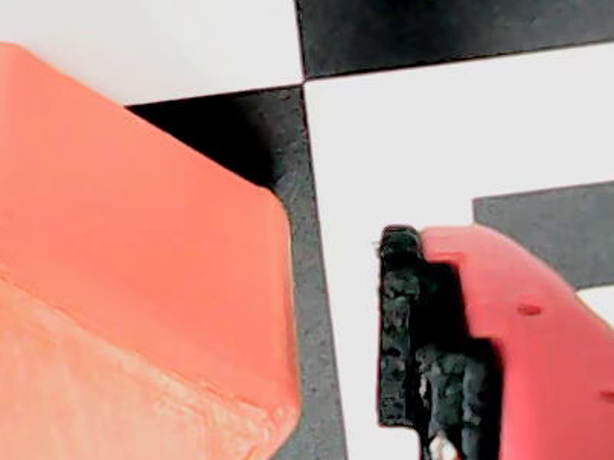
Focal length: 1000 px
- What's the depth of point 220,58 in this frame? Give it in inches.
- 3.7 inches
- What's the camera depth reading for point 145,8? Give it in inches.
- 3.6 inches
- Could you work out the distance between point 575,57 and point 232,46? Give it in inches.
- 1.3 inches
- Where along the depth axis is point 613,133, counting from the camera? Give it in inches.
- 3.9 inches
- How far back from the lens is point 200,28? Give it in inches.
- 3.7 inches
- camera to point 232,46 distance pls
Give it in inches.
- 3.7 inches
